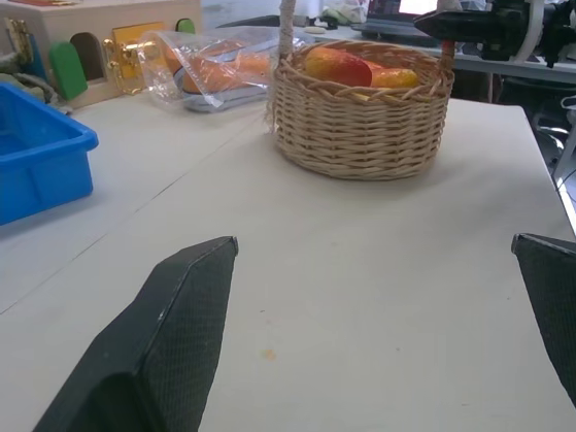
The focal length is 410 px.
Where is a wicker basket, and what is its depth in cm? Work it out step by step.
Position in the image: (340, 130)
Edge pixels: (278, 65), (447, 101)
Size in the image = sqrt((447 - 278)**2 + (101 - 65)**2) = 173 px
Real size ~ 18.2 cm
Distance from the camera = focal length * real size / size in the image = 410 * 18.2 / 173 = 43.1 cm
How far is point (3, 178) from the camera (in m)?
0.335
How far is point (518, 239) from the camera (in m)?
0.101
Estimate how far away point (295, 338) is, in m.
0.262
